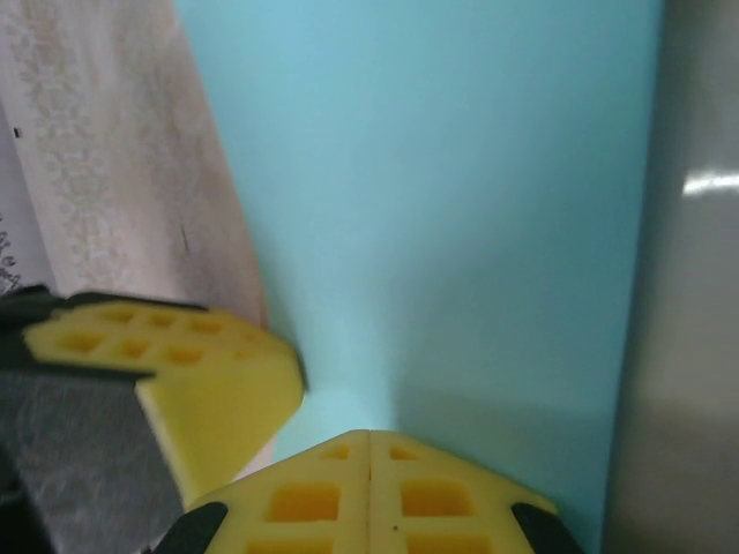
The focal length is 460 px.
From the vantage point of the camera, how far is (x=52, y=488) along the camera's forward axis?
3.28 inches

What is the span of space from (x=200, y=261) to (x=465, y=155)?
0.12 metres

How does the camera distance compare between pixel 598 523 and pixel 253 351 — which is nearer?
pixel 598 523

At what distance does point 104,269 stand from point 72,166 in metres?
0.07

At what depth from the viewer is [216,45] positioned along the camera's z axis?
4.54 inches

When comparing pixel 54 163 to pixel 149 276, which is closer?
pixel 149 276

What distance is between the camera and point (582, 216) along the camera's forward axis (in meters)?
0.06

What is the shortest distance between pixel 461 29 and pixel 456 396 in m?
0.06

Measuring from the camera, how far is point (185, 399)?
91 mm

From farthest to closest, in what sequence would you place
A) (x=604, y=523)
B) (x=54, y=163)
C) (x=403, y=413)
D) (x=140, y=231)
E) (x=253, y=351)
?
(x=54, y=163)
(x=140, y=231)
(x=253, y=351)
(x=403, y=413)
(x=604, y=523)

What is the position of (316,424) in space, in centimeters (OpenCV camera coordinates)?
(-1.4, 3.8, 12.1)

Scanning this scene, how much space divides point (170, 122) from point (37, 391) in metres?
0.10

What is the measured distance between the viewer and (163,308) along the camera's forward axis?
0.13m

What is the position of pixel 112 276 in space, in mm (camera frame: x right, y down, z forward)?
(-159, -3, 279)

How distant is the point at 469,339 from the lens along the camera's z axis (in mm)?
72

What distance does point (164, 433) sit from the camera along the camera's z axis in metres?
0.09

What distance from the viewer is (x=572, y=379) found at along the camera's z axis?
0.200ft
